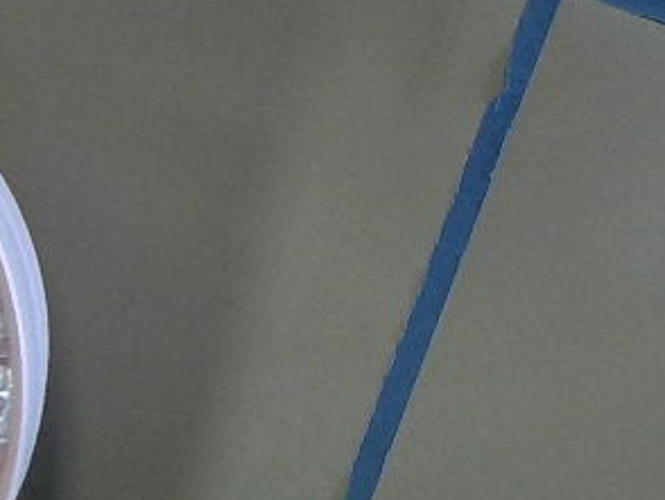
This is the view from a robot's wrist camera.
distance from camera to pixel [516, 157] = 13.3 inches
point-to-point distance pixel [141, 358]–pixel [59, 299] = 1.3 inches
camera depth of pixel [543, 324] = 13.6 inches
